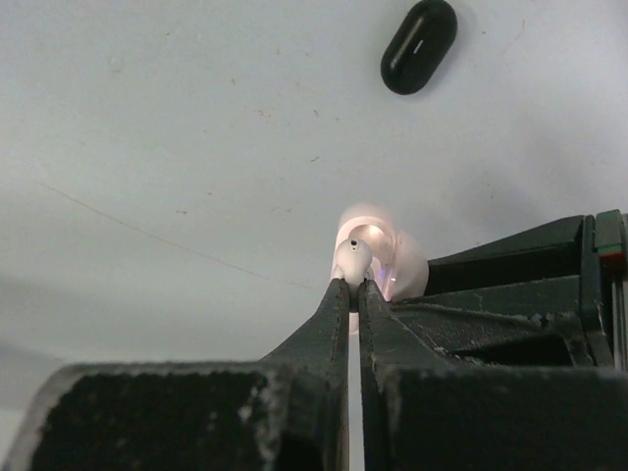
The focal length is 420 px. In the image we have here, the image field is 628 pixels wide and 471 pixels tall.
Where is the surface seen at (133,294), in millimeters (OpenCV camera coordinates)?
(-150, 50, 371)

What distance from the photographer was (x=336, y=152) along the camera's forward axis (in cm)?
33.9

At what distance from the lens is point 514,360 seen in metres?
0.125

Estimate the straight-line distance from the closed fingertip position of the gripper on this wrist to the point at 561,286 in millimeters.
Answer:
66

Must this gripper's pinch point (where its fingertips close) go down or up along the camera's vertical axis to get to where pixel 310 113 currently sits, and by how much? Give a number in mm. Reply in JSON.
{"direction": "up", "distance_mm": 108}

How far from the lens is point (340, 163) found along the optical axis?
13.61 inches

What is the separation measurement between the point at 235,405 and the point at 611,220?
0.147 m

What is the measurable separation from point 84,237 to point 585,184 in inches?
18.86

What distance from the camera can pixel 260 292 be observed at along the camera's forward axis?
1.324ft

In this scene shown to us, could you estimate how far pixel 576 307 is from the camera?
104 millimetres

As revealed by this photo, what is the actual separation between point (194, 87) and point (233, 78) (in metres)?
0.026

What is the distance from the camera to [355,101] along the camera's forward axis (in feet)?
1.046

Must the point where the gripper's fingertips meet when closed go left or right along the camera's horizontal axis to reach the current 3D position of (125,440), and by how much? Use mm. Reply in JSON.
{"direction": "left", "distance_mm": 29}

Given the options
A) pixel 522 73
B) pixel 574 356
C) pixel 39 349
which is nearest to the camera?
pixel 574 356

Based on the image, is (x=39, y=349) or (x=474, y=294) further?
(x=39, y=349)

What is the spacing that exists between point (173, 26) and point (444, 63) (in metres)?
0.193

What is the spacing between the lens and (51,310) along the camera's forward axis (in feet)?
1.179

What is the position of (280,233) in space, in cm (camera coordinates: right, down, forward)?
(-2.8, -0.2, 37.1)

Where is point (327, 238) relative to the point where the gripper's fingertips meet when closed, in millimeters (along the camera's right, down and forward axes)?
(-2, -15, 239)

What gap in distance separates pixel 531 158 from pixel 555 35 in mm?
111

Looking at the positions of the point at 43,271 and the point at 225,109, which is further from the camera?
the point at 43,271

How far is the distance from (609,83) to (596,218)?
31.5 centimetres

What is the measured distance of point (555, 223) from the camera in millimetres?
150

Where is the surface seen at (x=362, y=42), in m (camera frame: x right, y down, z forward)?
(0.035, -0.136, 0.295)

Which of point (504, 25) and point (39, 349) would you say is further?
point (39, 349)

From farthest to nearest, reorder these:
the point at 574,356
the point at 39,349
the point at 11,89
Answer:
the point at 39,349 > the point at 11,89 > the point at 574,356

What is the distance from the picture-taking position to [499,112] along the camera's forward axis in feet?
1.158
